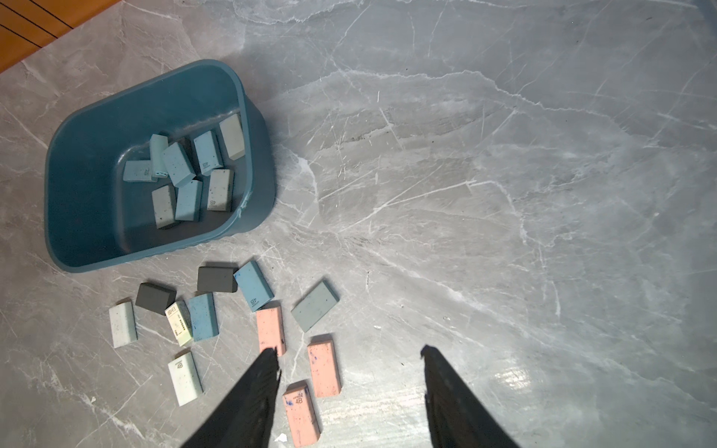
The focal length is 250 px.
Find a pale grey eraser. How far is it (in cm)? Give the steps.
Pixel: (222, 176)
Edges: (218, 210), (222, 169)
Apparent span = √((222 - 218)² + (210 - 169)²) = 41 px
True span ≈ 4.4 cm
Distance from the camera = focal length × true span / apparent span = 250 × 4.4 / 41 = 26.8 cm
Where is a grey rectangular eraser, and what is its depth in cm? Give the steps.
Pixel: (312, 308)
Edges: (297, 322), (331, 291)
Apparent span = √((331 - 297)² + (322 - 291)²) = 46 px
True span ≈ 4.5 cm
Distance from the camera = focal length × true span / apparent span = 250 × 4.5 / 46 = 24.5 cm
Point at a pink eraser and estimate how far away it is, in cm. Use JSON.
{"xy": [322, 355], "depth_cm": 24.1}
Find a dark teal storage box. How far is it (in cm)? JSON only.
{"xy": [101, 229], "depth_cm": 30.4}
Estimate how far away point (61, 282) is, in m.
0.34
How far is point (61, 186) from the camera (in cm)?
27.9
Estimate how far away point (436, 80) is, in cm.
25.9
